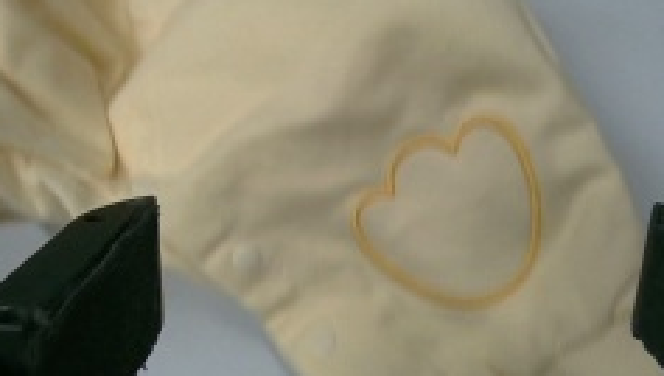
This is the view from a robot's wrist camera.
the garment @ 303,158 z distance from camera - 19.5cm
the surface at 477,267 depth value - 18.9cm
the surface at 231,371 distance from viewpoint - 21.3cm
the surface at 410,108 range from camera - 19.4cm
